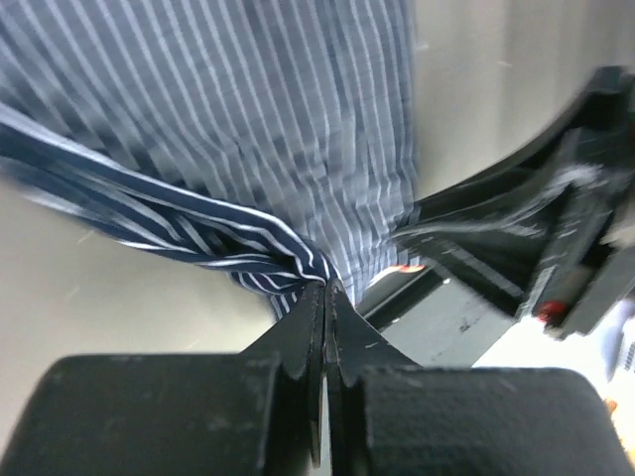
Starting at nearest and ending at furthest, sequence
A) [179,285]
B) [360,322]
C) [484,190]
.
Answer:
1. [360,322]
2. [179,285]
3. [484,190]

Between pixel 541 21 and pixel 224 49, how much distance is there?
222mm

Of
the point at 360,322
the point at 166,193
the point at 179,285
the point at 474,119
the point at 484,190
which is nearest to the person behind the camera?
the point at 360,322

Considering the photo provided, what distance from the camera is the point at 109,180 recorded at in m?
0.135

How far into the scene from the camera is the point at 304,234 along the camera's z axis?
0.180 metres

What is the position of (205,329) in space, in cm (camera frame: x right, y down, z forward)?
(-5.5, 4.3, 18.3)

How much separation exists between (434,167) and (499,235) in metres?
0.078

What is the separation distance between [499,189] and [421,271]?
11.7 cm

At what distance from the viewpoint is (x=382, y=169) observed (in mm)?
200

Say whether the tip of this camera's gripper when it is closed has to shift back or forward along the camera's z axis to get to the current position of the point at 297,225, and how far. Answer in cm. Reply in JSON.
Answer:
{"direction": "forward", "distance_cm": 2.8}

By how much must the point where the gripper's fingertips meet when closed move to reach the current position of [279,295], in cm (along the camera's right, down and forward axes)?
(-2.1, 0.6, 2.7)

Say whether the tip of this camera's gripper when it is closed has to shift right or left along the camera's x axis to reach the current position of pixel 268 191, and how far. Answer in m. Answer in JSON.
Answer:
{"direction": "left", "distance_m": 0.024}

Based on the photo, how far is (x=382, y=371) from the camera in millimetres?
34

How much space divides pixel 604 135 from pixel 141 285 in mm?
177

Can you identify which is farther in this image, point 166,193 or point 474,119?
point 474,119

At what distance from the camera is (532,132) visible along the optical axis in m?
0.291

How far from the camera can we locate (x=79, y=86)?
123mm

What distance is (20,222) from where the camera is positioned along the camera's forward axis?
0.127m

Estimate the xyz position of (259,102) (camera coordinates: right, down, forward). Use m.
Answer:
(-0.026, -0.056, 0.158)

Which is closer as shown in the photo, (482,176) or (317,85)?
(317,85)

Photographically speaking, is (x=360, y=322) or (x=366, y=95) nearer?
(x=360, y=322)

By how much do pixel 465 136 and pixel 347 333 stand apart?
19.7 cm

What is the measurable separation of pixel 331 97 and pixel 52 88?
105 mm

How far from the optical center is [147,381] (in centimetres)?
3.3

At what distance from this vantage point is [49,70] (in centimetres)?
11.8

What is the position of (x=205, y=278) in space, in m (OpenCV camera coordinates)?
(-0.052, 0.018, 0.174)

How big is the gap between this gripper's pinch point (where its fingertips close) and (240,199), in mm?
52
